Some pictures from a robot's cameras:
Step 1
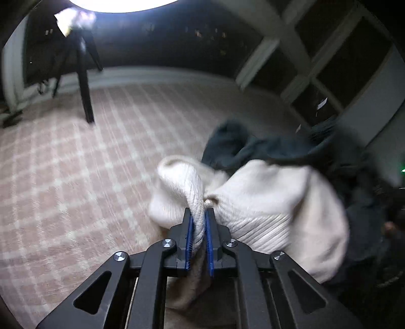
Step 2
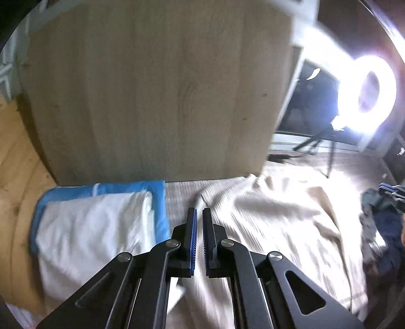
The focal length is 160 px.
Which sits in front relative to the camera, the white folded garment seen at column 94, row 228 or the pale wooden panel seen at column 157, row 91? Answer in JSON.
{"estimate": "white folded garment"}
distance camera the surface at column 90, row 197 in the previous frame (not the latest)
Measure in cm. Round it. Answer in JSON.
{"estimate_cm": 18}
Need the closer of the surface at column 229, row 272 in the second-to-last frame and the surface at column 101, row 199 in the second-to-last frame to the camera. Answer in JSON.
{"estimate": "surface at column 229, row 272 in the second-to-last frame"}
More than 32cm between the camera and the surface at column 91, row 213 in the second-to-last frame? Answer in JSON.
{"estimate": false}
